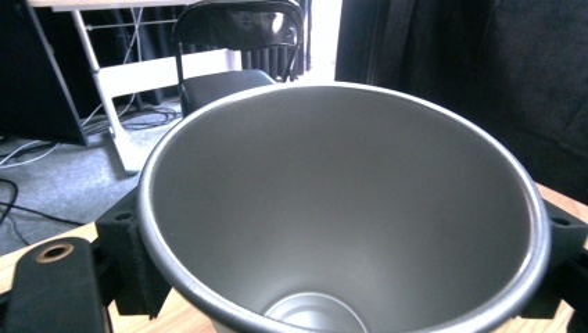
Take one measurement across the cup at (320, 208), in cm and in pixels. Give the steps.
Real size ≈ 9.1 cm
Edges: (139, 208), (545, 208)
Size in the image = 545 - 139 = 406 px
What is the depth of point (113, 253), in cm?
7.0
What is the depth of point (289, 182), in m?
0.129
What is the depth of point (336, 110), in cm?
11.7
